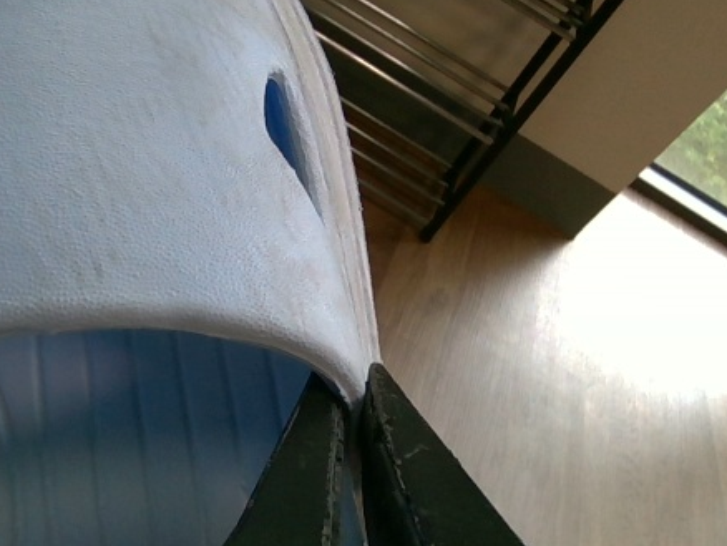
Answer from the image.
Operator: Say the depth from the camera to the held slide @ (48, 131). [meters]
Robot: 0.072 m
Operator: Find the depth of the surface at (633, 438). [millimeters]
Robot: 899 mm
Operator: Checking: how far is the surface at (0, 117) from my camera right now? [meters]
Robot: 0.072 m
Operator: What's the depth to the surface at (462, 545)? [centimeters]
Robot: 6.7 cm
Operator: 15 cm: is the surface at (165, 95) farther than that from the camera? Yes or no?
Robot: No
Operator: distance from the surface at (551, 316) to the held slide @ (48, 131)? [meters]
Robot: 0.963 m
